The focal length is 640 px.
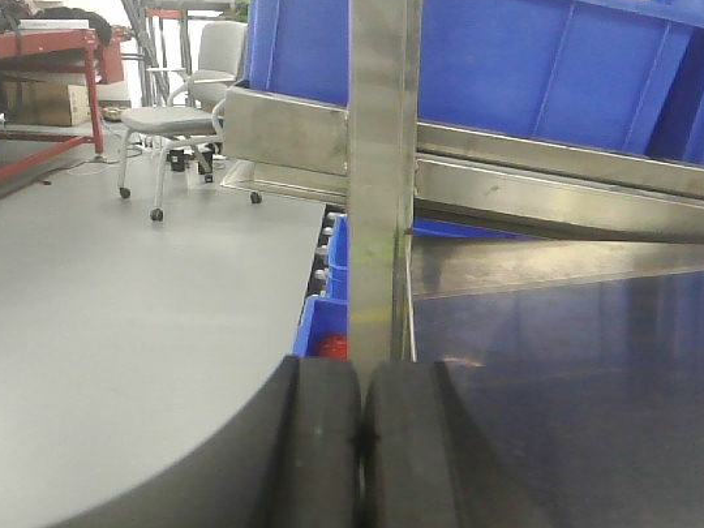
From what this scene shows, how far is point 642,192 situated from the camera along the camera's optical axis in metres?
0.658

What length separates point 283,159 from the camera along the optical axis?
65.9 cm

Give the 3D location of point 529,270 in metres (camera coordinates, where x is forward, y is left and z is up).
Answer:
(0.540, -0.149, -0.005)

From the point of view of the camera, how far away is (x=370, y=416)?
0.318ft

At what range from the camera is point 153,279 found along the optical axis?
2205 mm

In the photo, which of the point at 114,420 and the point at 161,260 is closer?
the point at 114,420

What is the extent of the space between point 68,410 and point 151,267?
2.773 ft

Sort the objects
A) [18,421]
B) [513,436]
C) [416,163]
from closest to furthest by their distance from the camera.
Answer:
[513,436] < [416,163] < [18,421]

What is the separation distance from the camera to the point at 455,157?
657 mm

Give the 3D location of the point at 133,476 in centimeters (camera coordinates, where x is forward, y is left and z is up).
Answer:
(134.3, 45.0, -43.8)

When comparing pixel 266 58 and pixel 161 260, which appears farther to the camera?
pixel 161 260

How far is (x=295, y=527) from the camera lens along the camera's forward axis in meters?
0.075

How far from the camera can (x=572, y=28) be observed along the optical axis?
2.151 feet

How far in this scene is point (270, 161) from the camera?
66.2cm

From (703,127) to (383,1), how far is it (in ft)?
1.245

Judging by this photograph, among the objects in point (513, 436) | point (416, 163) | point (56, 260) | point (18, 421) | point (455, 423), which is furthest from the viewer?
point (56, 260)

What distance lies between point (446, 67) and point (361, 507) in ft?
2.042

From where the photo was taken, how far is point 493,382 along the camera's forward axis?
0.378m

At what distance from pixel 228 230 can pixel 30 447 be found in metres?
1.401

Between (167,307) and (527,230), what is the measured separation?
1.558 meters

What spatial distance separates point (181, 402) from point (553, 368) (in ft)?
4.271

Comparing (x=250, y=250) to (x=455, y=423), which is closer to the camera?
(x=455, y=423)

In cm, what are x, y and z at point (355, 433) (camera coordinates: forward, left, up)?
(9.6, 0.0, -2.5)
